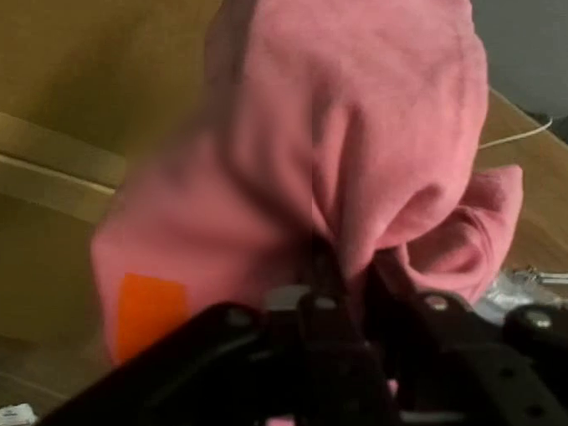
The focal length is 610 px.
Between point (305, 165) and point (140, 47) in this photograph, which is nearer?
point (305, 165)

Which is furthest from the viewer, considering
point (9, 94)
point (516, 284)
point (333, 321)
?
point (516, 284)

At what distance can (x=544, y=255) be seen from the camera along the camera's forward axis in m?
0.94

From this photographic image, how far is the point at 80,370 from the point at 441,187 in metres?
0.87

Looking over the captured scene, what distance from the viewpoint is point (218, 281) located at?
0.17 meters

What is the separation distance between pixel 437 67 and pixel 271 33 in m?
0.04

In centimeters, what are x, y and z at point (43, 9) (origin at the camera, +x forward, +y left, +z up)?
(41.4, 16.9, 14.3)

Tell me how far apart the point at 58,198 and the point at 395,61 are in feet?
1.27

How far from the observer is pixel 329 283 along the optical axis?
14.1 centimetres

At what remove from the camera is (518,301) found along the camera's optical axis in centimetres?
89.9

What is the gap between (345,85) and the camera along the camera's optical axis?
15.6cm

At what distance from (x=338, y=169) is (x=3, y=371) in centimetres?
89.5

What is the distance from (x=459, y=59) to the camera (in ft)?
0.54

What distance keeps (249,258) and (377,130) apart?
4.8cm

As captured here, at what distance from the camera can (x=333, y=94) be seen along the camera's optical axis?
6.12 inches

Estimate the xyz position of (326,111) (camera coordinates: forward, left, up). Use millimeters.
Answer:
(155, -11, 26)

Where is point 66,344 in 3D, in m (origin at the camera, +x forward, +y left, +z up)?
(0.556, 0.201, -0.121)

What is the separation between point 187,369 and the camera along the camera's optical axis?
0.341 ft

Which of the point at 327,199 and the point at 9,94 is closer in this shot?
the point at 327,199

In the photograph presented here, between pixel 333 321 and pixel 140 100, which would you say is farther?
pixel 140 100

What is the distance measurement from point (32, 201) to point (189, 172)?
0.36 m

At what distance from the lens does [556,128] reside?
1.71 meters

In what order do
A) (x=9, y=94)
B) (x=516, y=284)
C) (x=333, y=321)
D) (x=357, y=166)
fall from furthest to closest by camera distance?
(x=516, y=284)
(x=9, y=94)
(x=357, y=166)
(x=333, y=321)
